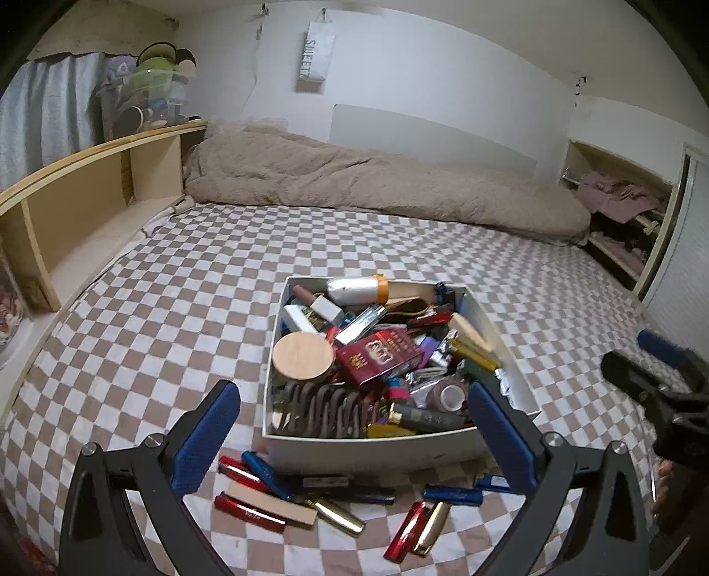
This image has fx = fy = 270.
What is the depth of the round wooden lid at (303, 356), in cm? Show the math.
Actual size ~ 6.6 cm
Edge pixels: (272, 356), (334, 356)
Size in the image = 334 - 272 = 62 px
Depth = focal length * actual size / size in the image = 270 * 6.6 / 62 = 28.7 cm
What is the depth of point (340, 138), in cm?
106.1
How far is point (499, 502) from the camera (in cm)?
23.9
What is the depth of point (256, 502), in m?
0.213
